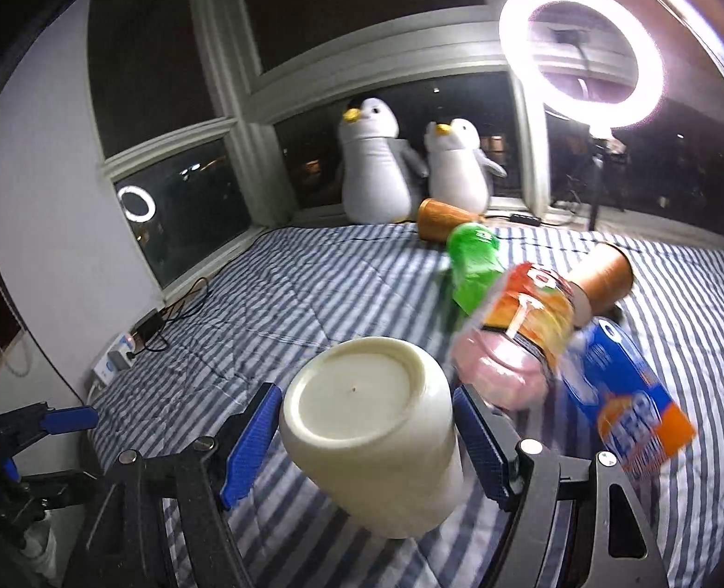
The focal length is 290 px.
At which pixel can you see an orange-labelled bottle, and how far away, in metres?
(518,342), 0.155 metres

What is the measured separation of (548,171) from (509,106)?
0.16 m

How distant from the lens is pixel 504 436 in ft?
0.24

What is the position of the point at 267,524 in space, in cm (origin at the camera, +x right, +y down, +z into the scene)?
(-7.2, 16.9, 15.2)

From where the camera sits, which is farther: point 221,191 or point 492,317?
point 221,191

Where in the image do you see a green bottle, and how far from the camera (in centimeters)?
[472,264], 27.7 centimeters

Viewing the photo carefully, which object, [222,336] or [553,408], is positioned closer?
[553,408]

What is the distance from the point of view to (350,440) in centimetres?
8.2

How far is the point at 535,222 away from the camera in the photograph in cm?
47.3

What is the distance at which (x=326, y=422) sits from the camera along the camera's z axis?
95 mm

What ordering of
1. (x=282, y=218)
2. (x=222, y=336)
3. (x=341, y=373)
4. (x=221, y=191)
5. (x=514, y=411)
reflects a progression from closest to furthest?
(x=341, y=373) < (x=514, y=411) < (x=222, y=336) < (x=221, y=191) < (x=282, y=218)

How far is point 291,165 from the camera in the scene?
0.79m

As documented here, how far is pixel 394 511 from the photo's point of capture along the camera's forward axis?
90 millimetres

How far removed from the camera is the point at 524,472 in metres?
0.06

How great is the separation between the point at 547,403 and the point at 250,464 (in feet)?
0.71

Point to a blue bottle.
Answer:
(625,407)

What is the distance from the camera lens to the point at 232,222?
78.9 cm

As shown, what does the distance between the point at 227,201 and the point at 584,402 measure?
901 mm

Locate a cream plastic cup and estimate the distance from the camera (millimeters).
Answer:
(374, 435), 81 millimeters

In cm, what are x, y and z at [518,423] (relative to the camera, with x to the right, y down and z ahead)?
(12.0, 9.8, 17.9)

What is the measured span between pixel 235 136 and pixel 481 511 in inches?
36.77
